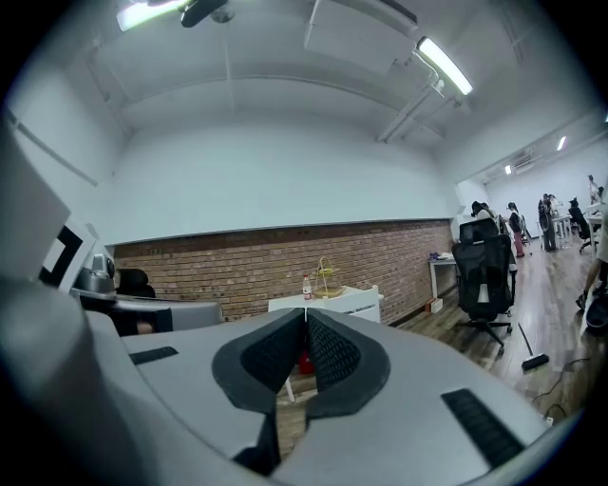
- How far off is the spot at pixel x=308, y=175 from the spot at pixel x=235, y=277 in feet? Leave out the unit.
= 4.2
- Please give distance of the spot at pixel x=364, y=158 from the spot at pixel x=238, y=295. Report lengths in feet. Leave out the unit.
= 7.2
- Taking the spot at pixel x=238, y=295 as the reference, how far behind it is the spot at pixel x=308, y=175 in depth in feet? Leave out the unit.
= 0.7
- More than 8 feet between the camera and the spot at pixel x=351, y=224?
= No
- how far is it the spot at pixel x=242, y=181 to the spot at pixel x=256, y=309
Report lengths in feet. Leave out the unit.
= 4.1
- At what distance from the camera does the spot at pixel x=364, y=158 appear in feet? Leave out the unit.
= 5.6
